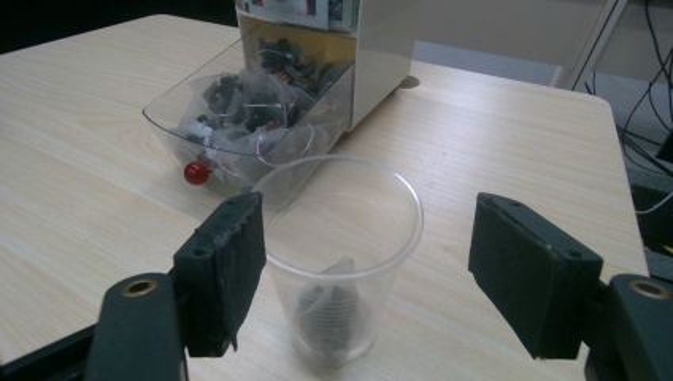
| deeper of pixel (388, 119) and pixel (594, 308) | pixel (388, 119) |
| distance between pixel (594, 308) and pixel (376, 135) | 11.7 inches |
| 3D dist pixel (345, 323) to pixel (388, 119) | 10.8 inches |
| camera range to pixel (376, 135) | 13.9 inches |
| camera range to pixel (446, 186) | 11.6 inches |
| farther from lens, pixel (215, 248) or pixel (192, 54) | pixel (192, 54) |
